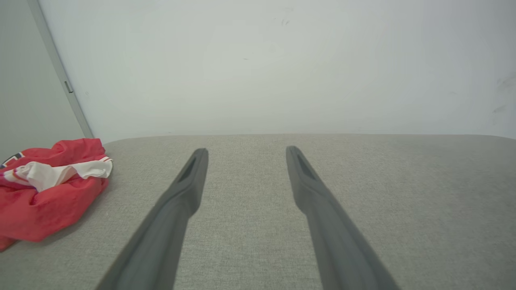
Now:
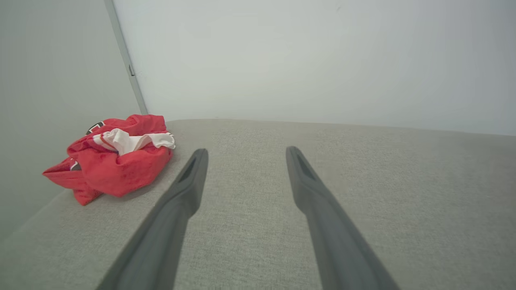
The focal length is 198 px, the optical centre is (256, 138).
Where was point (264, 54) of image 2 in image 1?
[214, 67]
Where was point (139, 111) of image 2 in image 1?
[81, 132]
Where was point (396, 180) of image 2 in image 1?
[339, 190]
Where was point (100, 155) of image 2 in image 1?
[13, 194]
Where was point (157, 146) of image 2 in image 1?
[84, 177]
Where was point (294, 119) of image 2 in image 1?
[251, 130]
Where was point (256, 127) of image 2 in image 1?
[207, 143]
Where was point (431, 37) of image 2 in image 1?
[370, 48]
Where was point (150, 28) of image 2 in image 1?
[88, 41]
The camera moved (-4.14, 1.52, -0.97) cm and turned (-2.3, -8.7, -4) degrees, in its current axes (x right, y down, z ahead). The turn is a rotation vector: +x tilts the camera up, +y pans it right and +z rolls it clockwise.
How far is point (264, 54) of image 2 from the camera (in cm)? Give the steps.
Match in image 1: (214, 67)
Lens distortion: small
Corrected for the turn = (214, 67) rotated by (2.3, 8.7, 4) degrees = (250, 58)
Parallax in x = 250 - 264 = -14 px
Pixels from centre = 250 - 256 = -6 px
Depth = (focal length × move right - pixels from centre × move ahead) / parallax = (198 × (-4.14) - (-6) × (-0.97)) / (-14) = (-819.72 - 5.82) / (-14) = -825.54 / (-14) = 59.0 cm
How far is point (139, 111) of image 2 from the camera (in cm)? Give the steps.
Match in image 1: (81, 132)
Lens distortion: too large to triangulate
Estimated depth ≈ 72.7 cm
